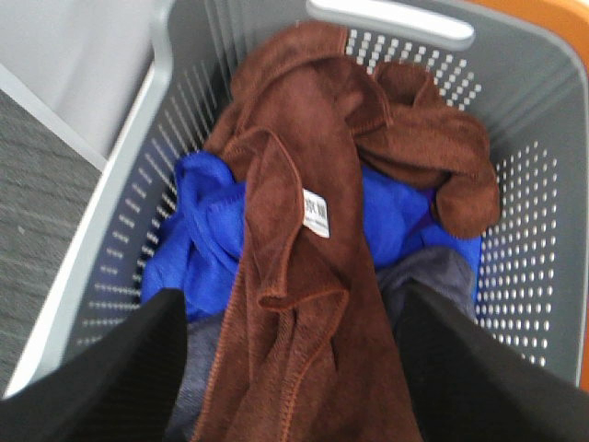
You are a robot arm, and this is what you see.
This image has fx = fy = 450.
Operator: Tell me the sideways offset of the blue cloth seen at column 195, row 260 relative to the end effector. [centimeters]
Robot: I'd say 6.7 centimeters to the left.
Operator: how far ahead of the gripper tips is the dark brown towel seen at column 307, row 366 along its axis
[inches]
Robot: That'd be 4.5 inches.
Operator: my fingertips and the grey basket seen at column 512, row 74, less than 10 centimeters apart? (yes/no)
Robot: no
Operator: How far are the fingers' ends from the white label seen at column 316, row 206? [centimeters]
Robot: 17.8 centimeters in a straight line.
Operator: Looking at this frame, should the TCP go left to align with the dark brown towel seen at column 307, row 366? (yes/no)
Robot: no
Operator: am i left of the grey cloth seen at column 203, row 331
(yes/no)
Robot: no
